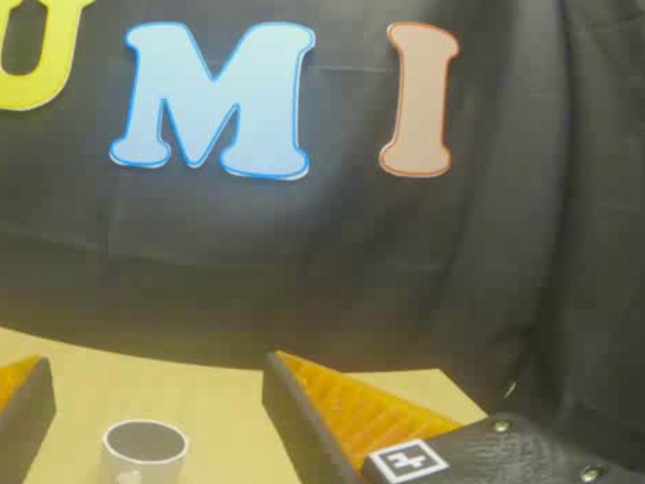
Question: depth from camera for the spot at (491, 382)
[inches] Tell me briefly.
Answer: Depth: 35.3 inches.

Question: Determine the additional camera distance of the spot at (468, 96) over the spot at (90, 391). [inches] Tell me briefly.
Answer: 11.7 inches, approximately.

Question: Estimate the camera's range to the spot at (167, 329). [inches] Tell me briefly.
Answer: Estimated at 30.4 inches.

Question: Tell me the distance from the viewpoint to the spot at (246, 469). [inches] Tell me briefly.
Answer: The camera is 18.4 inches from the spot at (246, 469).

Question: depth of the spot at (136, 210)
[inches] Tell me briefly.
Answer: Close to 29.6 inches.

Question: Estimate how far from the lens the spot at (72, 415) is. [inches] Tell me briefly.
Answer: It's roughly 18.8 inches from the lens.

